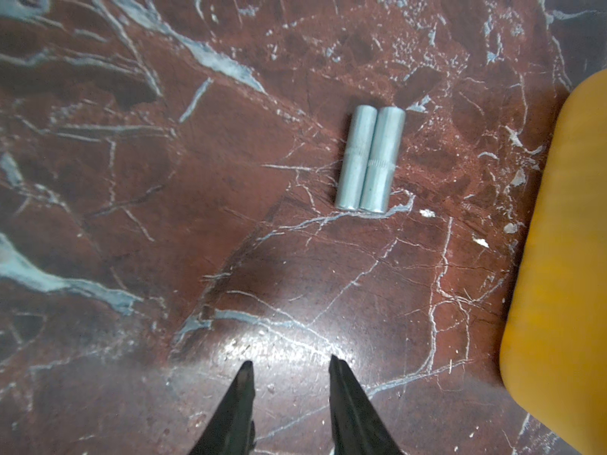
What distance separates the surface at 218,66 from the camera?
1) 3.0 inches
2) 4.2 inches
2
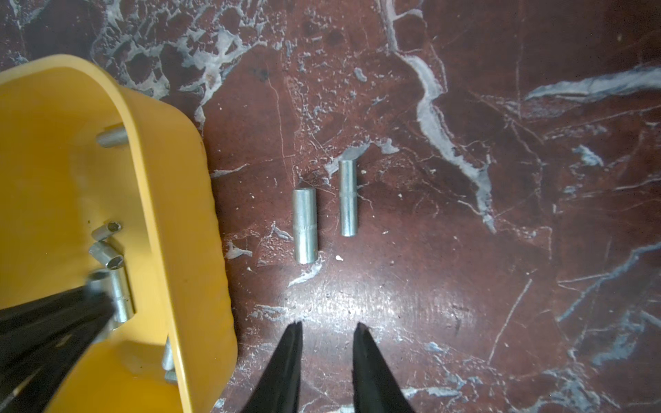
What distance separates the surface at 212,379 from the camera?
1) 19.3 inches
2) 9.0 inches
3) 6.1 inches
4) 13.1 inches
3
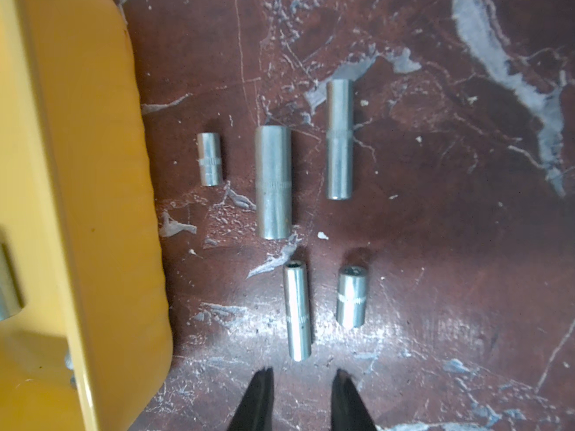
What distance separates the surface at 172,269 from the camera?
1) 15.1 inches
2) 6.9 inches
2
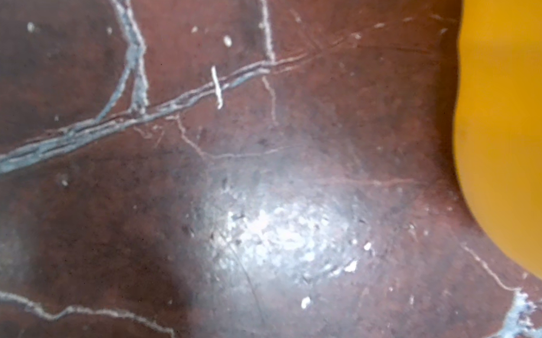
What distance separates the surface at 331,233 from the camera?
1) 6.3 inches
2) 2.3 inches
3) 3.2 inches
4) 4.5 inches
4
